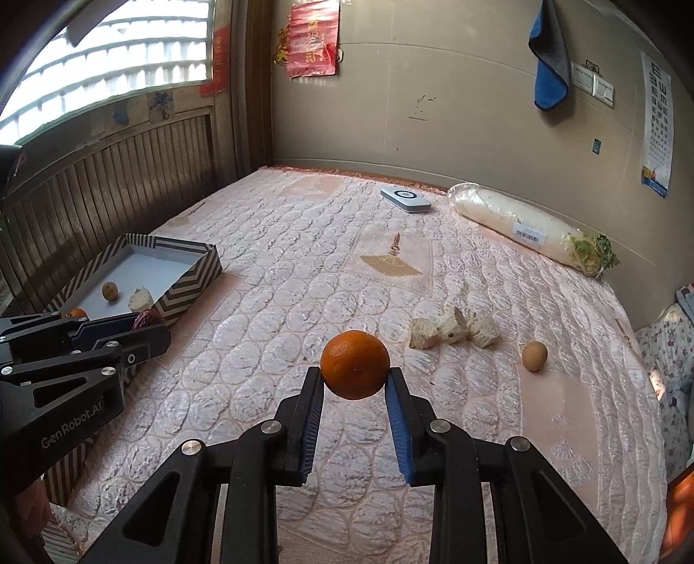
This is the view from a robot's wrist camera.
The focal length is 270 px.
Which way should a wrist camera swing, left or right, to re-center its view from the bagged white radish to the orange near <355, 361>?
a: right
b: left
b
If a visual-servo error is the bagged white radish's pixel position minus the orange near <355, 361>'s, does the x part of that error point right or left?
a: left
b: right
b
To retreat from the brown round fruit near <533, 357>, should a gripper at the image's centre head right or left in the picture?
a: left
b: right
a
